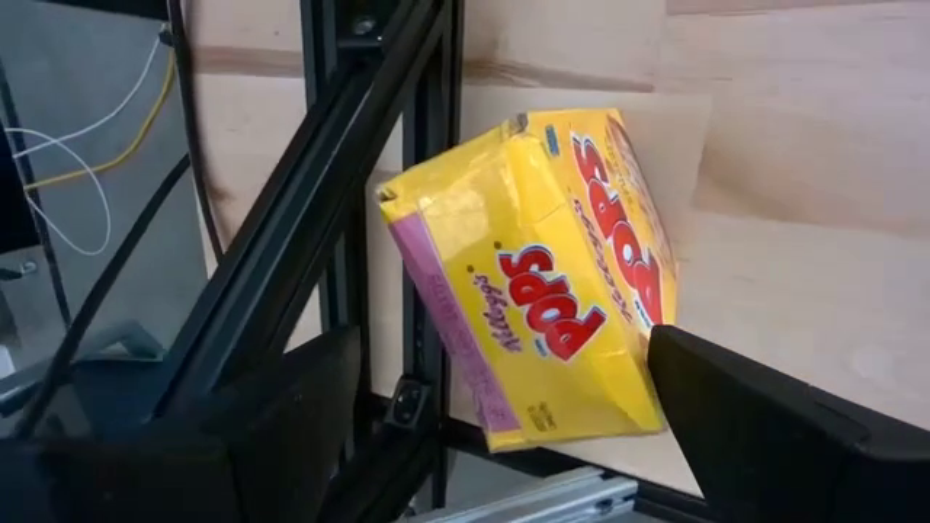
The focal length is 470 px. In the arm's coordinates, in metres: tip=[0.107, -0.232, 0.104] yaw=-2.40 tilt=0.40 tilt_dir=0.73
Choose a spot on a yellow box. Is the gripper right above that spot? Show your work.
Yellow box: pixel (544, 275)
Where the gripper would land: (514, 343)
Offset right in the picture ~ 0.006 m
Offset up in the picture ~ 0.018 m
Picture right, in the arm's axes = (cos(yaw), sin(yaw)) = (cos(-2.40), sin(-2.40)) = (-0.737, -0.675)
Picture up, in the arm's axes = (-sin(yaw), cos(yaw)) = (0.675, -0.737)
Move = offset right * picture right + offset up * picture up = 0.006 * (-0.737, -0.675) + 0.018 * (0.675, -0.737) = (0.008, -0.017) m
New position = tip + move = (0.107, -0.232) + (0.008, -0.017) = (0.115, -0.249) m
Length of the move = sqrt(0.008**2 + (-0.017)**2) = 0.019 m
Lined up (within 0.02 m)? 0.019 < 0.02, so yes
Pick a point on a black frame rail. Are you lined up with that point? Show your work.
Black frame rail: pixel (314, 220)
Where the gripper would land: (514, 343)
Offset right in the picture ~ -0.068 m
Offset up in the picture ~ 0.020 m
Picture right, in the arm's axes = (cos(yaw), sin(yaw)) = (cos(-2.40), sin(-2.40)) = (-0.737, -0.675)
Picture up, in the arm's axes = (-sin(yaw), cos(yaw)) = (0.675, -0.737)
Move = offset right * picture right + offset up * picture up = -0.068 * (-0.737, -0.675) + 0.020 * (0.675, -0.737) = (0.064, 0.031) m
New position = tip + move = (0.107, -0.232) + (0.064, 0.031) = (0.171, -0.201) m
Length of the move = sqrt(0.064**2 + 0.031**2) = 0.071 m
Lined up (within 0.02 m)? 0.071 >= 0.02, so no
